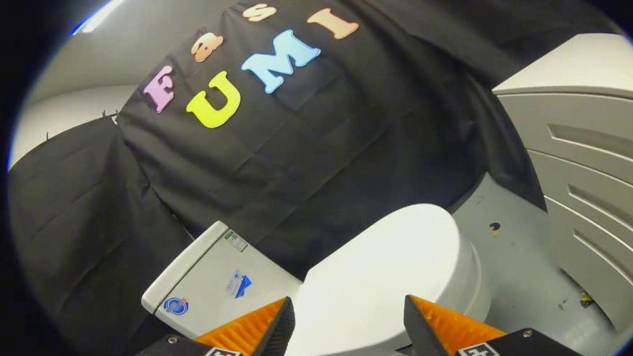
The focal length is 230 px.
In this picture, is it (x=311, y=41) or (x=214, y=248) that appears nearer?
(x=214, y=248)

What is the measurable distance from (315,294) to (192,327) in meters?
0.274

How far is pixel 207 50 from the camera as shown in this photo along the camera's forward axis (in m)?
1.213

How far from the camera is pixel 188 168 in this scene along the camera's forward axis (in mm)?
1208

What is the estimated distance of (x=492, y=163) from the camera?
3.029ft

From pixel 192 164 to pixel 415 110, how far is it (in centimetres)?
122.8

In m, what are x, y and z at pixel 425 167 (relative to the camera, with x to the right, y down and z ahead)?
(0.530, -0.069, 1.056)

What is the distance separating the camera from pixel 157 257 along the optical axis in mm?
938

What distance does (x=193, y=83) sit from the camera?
123.3 centimetres

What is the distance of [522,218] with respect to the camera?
613mm

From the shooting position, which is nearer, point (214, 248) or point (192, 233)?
point (214, 248)

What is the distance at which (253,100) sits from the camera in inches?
45.55

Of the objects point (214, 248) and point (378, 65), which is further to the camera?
point (378, 65)

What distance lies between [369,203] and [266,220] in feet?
1.768

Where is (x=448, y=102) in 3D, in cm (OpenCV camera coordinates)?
(62.9, -45.4, 97.7)

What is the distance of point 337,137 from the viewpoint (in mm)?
1094

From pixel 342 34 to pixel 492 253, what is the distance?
4.451 ft
